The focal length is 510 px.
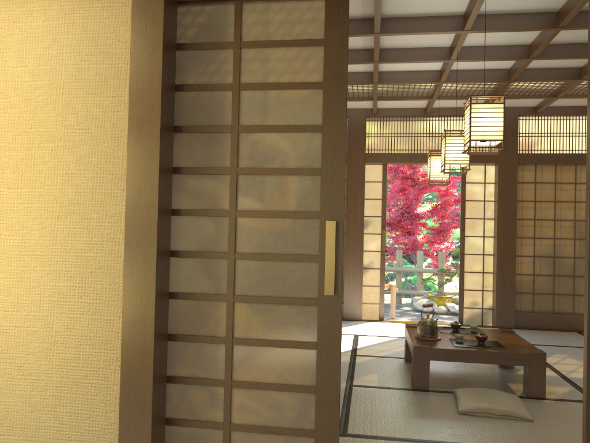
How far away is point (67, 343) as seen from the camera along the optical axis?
2.14 m

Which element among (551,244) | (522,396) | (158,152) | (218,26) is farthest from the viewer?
(551,244)

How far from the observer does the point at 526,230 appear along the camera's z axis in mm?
6950

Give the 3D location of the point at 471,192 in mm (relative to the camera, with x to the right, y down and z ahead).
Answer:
(2479, -400, 7171)

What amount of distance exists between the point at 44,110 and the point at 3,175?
0.33 meters

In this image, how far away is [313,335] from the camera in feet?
6.94

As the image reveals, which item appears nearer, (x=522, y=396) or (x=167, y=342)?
(x=167, y=342)

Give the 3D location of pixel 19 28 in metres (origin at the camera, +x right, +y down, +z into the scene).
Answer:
(-1.19, -0.83, 2.20)

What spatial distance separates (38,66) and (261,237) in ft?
3.94

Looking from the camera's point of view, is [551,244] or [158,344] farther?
[551,244]

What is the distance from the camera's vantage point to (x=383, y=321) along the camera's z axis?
7258mm

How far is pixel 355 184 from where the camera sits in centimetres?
721

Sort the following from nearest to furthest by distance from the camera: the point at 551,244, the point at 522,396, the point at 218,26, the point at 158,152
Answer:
the point at 158,152, the point at 218,26, the point at 522,396, the point at 551,244

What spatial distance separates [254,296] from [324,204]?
0.49 metres

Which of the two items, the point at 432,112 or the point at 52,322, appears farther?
the point at 432,112

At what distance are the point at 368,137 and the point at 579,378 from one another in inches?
160

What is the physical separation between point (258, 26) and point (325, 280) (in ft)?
3.64

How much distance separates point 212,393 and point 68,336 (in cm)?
65

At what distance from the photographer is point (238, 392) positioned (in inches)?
85.0

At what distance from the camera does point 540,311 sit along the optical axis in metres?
6.90

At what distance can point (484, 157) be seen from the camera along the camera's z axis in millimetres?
6964

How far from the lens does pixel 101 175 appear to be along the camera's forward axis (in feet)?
6.99

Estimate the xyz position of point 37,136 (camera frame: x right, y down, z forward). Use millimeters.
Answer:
(-1097, -360, 2178)
